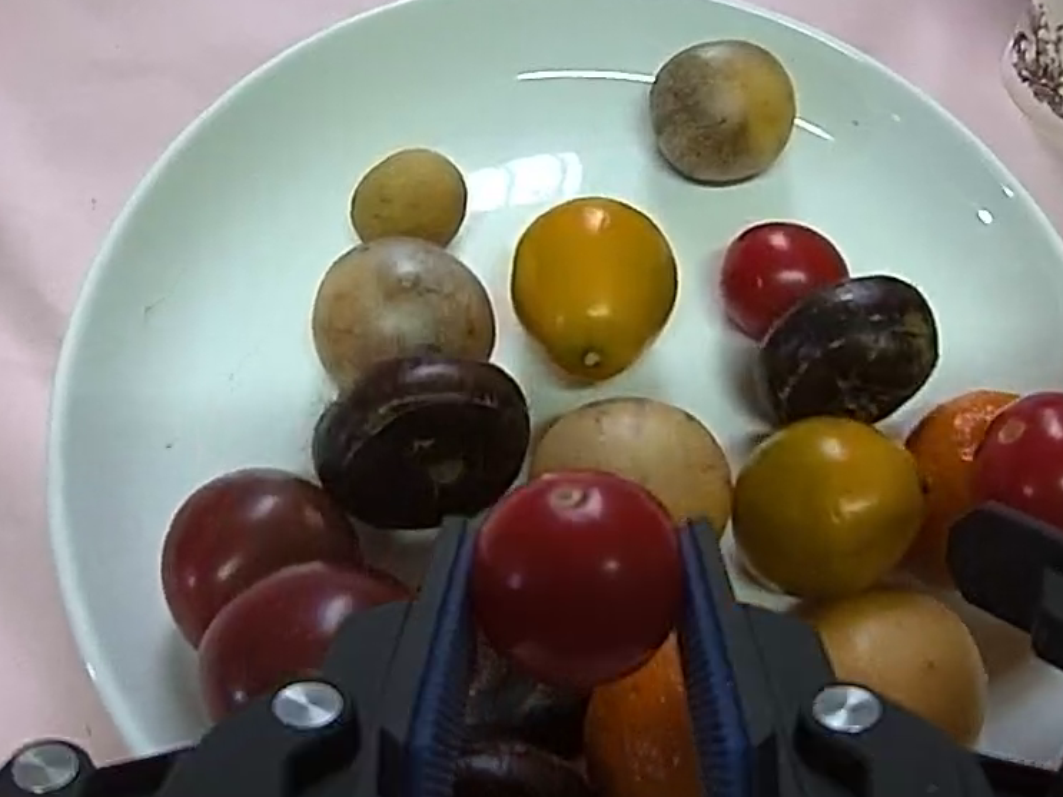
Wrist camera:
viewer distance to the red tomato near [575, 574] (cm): 10.4
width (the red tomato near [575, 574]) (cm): 2.7
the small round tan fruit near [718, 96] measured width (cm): 4.0
